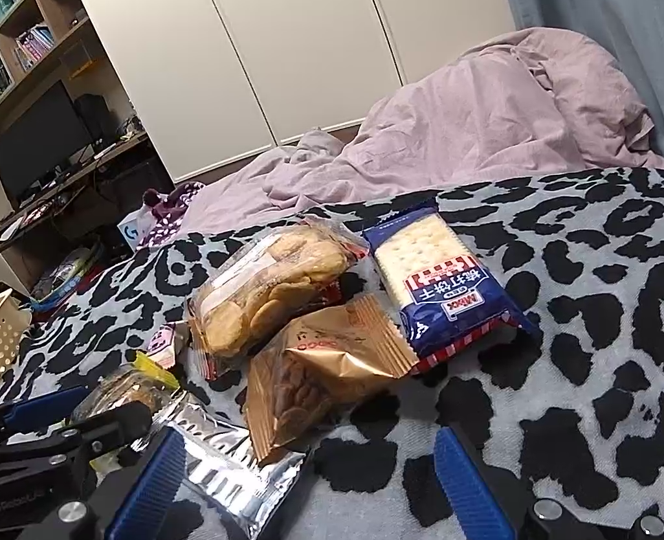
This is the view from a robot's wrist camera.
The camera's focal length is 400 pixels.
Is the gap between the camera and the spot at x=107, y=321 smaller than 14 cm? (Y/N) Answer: N.
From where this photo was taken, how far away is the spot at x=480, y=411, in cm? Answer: 13.9 cm.
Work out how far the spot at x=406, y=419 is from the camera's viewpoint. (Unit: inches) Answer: 5.7 in.
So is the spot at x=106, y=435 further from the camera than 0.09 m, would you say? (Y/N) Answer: Y.
